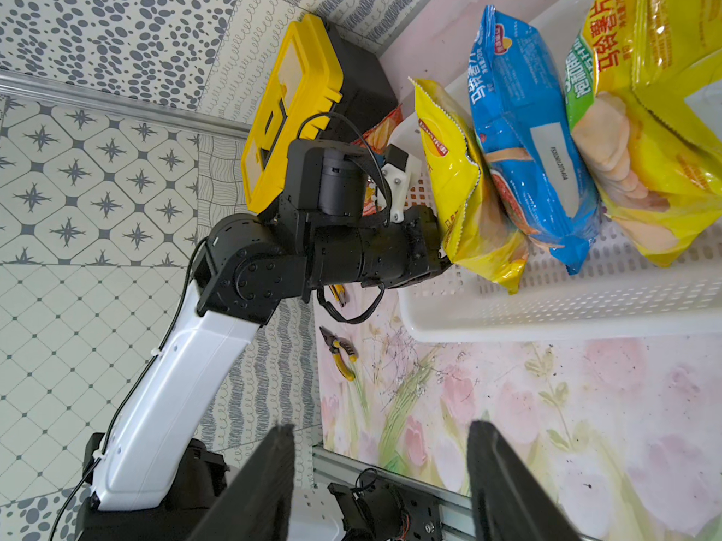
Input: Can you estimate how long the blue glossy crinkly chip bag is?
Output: 26.4 centimeters
